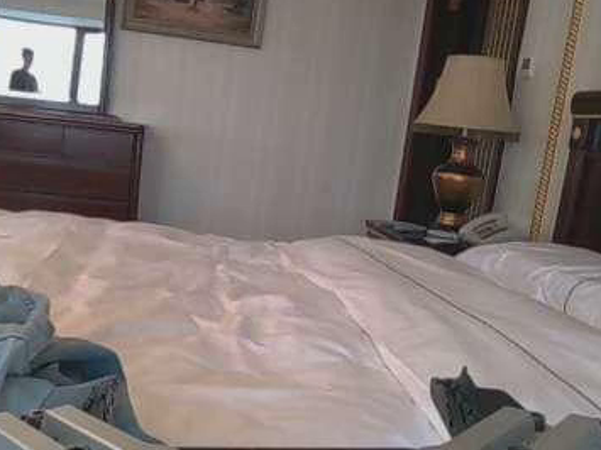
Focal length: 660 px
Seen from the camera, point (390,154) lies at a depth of 4174 mm.
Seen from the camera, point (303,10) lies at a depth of 3920 mm.
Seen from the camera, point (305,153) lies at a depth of 4059 mm.
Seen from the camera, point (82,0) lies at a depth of 3611 mm.
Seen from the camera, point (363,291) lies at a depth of 1306 mm.
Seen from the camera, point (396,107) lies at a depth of 4135 mm.
